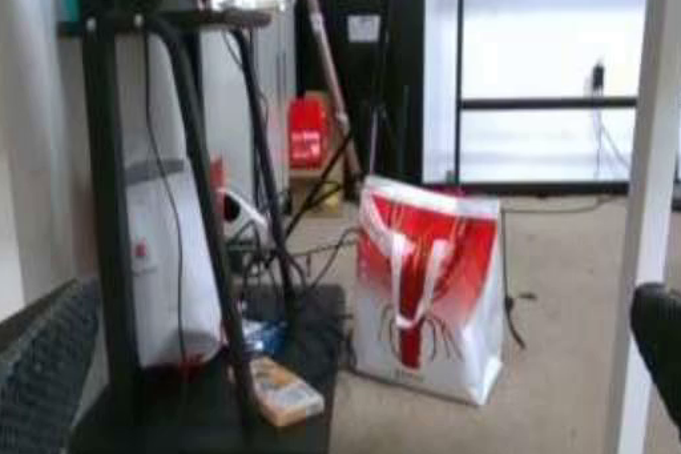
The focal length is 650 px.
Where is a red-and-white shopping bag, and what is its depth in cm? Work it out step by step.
Position in the image: (428, 306)
Edges: (353, 283), (504, 299)
Apparent span = √((504 - 353)² + (299 - 283)²) = 152 px
Actual span ≈ 31.1 cm
Depth = focal length × actual span / apparent span = 650 × 31.1 / 152 = 133.0 cm
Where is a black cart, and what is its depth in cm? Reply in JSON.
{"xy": [201, 414], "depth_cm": 111.0}
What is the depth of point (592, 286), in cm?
186.4
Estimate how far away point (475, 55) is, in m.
2.846
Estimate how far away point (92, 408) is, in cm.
113.2
